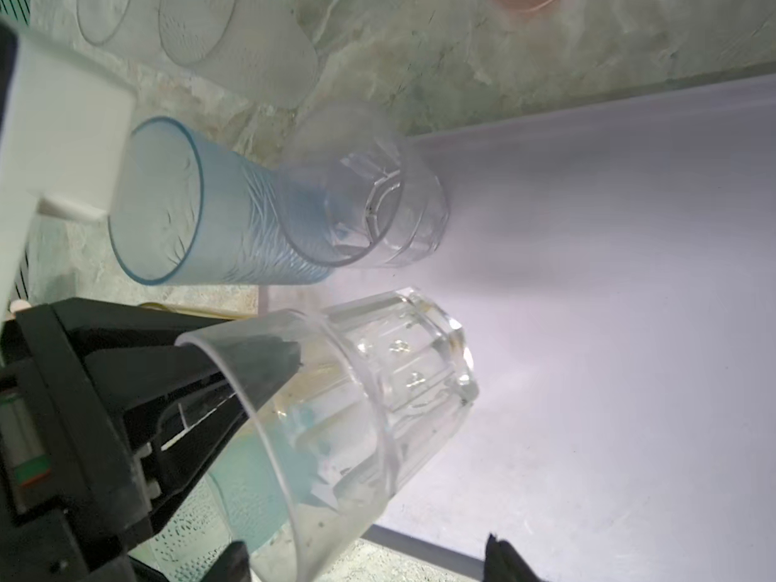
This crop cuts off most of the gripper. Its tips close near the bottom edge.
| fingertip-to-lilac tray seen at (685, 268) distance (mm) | 226 |
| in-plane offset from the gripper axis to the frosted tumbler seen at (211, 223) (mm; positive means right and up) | -73, 33 |
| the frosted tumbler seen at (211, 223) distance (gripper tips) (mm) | 169 |
